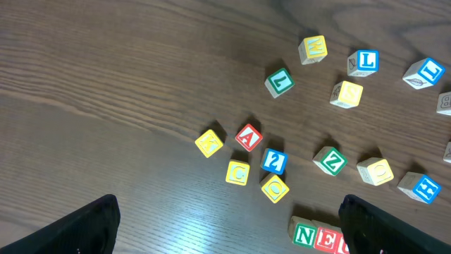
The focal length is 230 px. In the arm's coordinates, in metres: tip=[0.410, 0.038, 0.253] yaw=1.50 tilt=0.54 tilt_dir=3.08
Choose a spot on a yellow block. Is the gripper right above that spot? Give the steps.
Yellow block: pixel (238, 169)
Going straight down, the gripper lands at: (227, 163)
Gap right in the image: about 0.016 m
Gap up in the image: about -0.006 m
Image right, in the arm's axes = (cos(yaw), sin(yaw)) = (cos(1.50), sin(1.50)) = (0.071, 0.997)
Image up, in the arm's axes = (-sin(yaw), cos(yaw)) = (-0.997, 0.071)
Move = gap right * image right + gap up * image up = 0.016 * (0.071, 0.997) + (-0.006) * (-0.997, 0.071) = (0.007, 0.016) m
Goal = tip + move = (0.410, 0.038) + (0.007, 0.016) = (0.417, 0.054) m
Length of the move = sqrt(0.007^2 + 0.016^2) = 0.017 m
Lined up (within 0.02 m)? 0.017 < 0.02, so yes
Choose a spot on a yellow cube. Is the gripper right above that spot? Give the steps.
Yellow cube: pixel (208, 143)
Going straight down, the gripper lands at: (227, 163)
Gap right in the image: about -0.026 m
Gap up in the image: about 0.030 m
Image right, in the arm's axes = (cos(yaw), sin(yaw)) = (cos(1.50), sin(1.50)) = (0.071, 0.997)
Image up, in the arm's axes = (-sin(yaw), cos(yaw)) = (-0.997, 0.071)
Move = gap right * image right + gap up * image up = -0.026 * (0.071, 0.997) + 0.030 * (-0.997, 0.071) = (-0.032, -0.024) m
Goal = tip + move = (0.410, 0.038) + (-0.032, -0.024) = (0.378, 0.014) m
Length of the move = sqrt((-0.032)^2 + (-0.024)^2) = 0.040 m
Lined up (within 0.02 m)? 0.040 >= 0.02, so no
